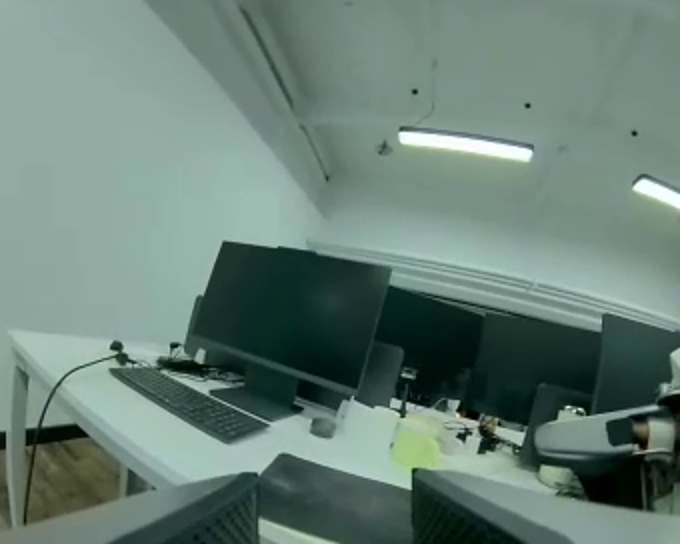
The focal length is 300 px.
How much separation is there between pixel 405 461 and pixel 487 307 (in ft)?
10.127

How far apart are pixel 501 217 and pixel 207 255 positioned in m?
3.272

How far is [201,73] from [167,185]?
0.901 metres

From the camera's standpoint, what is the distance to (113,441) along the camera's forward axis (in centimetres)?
36.5

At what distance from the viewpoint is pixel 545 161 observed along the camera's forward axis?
9.580ft

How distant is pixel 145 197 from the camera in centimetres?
167.0

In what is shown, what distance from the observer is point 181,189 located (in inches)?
76.46

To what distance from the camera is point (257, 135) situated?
2716 millimetres

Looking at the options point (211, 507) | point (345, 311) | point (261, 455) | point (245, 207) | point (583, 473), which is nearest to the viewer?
point (211, 507)

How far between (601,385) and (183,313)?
231.3 centimetres

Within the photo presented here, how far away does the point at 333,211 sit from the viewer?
430.0cm

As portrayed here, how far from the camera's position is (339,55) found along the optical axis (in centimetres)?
277.7

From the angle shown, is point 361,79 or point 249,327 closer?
point 249,327

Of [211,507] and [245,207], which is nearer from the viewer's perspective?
[211,507]

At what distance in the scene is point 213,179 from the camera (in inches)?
87.79

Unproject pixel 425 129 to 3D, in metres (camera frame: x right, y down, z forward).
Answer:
(0.760, -1.318, 2.641)

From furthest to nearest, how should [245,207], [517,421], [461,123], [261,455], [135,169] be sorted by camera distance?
[461,123] > [245,207] > [135,169] > [517,421] > [261,455]

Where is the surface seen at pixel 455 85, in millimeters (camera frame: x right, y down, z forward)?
(1079, -1825, 2647)

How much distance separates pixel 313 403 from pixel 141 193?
1628mm

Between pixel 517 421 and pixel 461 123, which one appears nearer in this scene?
pixel 517 421

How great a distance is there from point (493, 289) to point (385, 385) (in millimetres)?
2873

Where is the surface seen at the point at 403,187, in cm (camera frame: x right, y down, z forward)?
(84.5, -116.6, 406.1)

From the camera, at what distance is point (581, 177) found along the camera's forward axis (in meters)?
2.841
